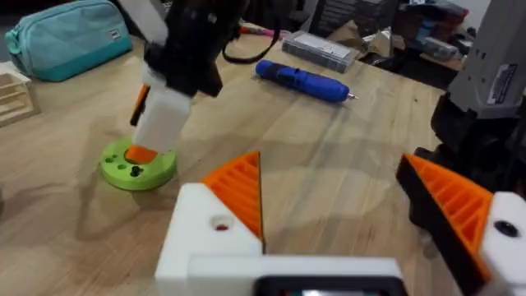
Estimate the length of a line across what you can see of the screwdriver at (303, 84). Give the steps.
Physical size ≈ 4.4 cm
Edge pixels: (301, 92), (307, 72)
Size in pixels = √((307 − 301)² + (92 − 72)²) = 21 px
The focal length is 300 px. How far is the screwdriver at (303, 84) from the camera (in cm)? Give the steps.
Distance from the camera = focal length × physical size / size in pixels = 300 × 4.4 / 21 = 62.9 cm
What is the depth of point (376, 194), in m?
0.434
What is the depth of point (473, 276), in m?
0.109
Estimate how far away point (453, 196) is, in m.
0.137
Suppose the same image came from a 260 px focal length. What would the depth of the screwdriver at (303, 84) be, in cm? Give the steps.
Distance from the camera = focal length × physical size / size in pixels = 260 × 4.4 / 21 = 54.5 cm
